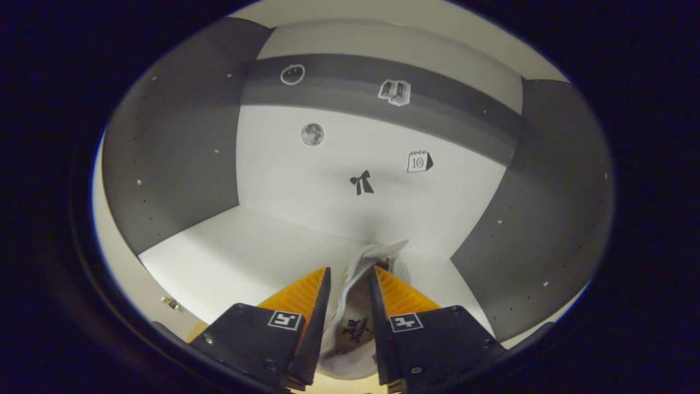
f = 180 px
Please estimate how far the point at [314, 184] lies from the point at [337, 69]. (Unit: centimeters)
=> ~21.7 centimeters
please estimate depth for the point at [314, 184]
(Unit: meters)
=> ~0.286 meters
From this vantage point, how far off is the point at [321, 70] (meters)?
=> ~0.188 meters
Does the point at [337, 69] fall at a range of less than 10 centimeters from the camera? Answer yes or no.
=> no
